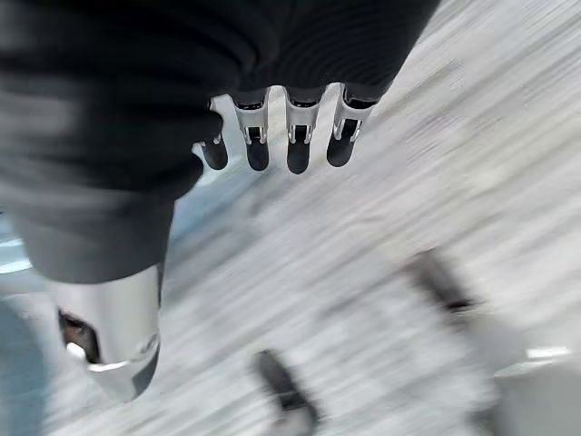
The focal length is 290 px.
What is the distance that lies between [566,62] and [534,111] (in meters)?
0.111

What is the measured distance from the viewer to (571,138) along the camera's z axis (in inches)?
19.73

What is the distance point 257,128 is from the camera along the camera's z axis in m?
0.150

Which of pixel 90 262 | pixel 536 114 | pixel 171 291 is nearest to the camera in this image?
pixel 90 262

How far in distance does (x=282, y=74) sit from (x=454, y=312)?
0.578m

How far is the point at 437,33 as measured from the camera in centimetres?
57.3

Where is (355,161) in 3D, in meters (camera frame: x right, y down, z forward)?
(0.166, -0.146, 0.594)

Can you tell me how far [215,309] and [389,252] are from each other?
1.285ft

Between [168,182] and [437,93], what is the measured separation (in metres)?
0.658

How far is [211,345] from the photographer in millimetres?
639

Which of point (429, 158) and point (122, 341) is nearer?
point (122, 341)

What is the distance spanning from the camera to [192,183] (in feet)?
0.242

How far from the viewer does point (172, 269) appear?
684 millimetres

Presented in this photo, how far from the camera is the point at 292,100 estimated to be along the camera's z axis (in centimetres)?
11.1

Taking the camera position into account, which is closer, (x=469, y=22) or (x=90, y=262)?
(x=90, y=262)

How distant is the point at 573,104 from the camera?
50.4 cm

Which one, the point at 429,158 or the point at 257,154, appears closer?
the point at 257,154

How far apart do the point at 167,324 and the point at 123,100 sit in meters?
0.713

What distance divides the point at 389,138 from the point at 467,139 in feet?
0.452

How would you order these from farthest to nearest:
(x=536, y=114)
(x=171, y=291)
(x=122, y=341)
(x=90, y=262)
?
(x=171, y=291) → (x=536, y=114) → (x=122, y=341) → (x=90, y=262)

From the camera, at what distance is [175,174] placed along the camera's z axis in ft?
0.215

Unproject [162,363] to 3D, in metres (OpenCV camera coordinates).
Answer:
(-0.265, 0.310, 0.673)

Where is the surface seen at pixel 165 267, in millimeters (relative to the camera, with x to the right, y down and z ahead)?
(-263, 87, 689)
